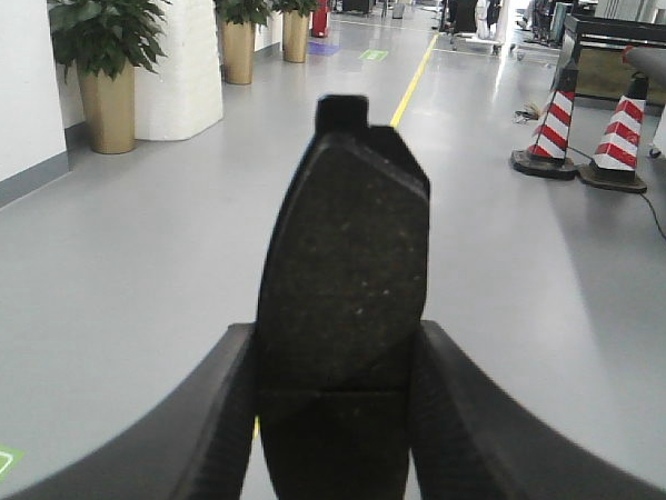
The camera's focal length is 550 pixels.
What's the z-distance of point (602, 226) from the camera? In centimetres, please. Its depth is about 284.5 cm.
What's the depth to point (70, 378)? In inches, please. The camera is 61.6 in from point (70, 378).
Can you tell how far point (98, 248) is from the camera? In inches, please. The depth is 87.2 in.
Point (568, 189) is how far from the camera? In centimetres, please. Somewhere near 327.2 cm.
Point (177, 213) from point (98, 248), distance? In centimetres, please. About 42.9 cm, straight-line.
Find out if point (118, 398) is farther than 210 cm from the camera no
